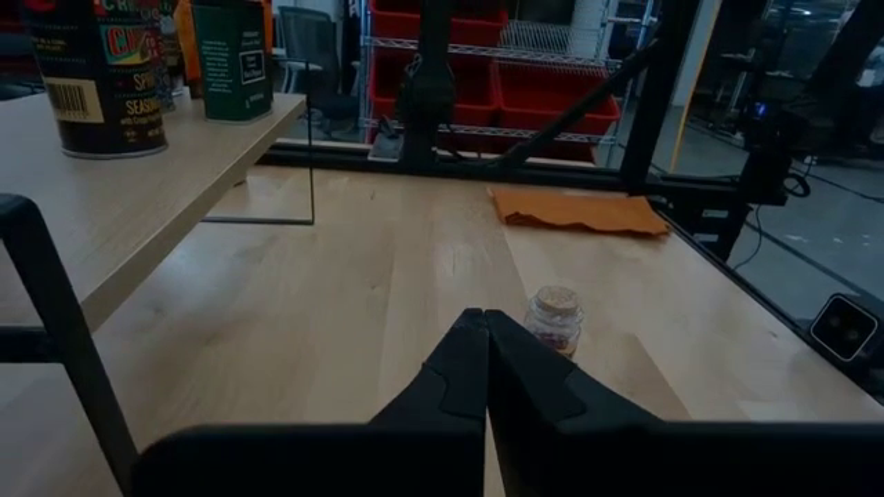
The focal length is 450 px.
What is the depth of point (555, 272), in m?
0.491
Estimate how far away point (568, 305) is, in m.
0.313
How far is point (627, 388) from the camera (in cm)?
33.8
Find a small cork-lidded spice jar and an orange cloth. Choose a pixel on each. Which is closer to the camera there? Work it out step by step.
Small cork-lidded spice jar: pixel (555, 318), depth ≈ 31.1 cm
Orange cloth: pixel (580, 209), depth ≈ 64.9 cm
Comparison: 31.1 < 64.9
Answer: small cork-lidded spice jar
